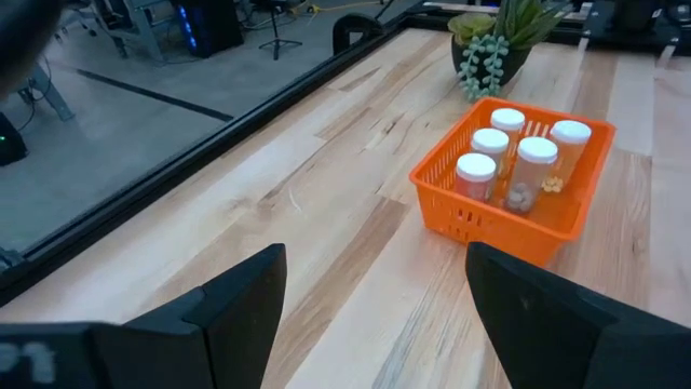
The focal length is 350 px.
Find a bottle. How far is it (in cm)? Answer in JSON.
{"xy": [536, 158], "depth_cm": 25.4}
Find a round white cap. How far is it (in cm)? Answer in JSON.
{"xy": [569, 131], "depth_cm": 27.2}
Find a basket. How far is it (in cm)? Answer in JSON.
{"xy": [531, 236], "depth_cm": 21.7}
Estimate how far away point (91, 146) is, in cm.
217.9
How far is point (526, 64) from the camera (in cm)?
52.3
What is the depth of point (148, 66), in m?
3.15
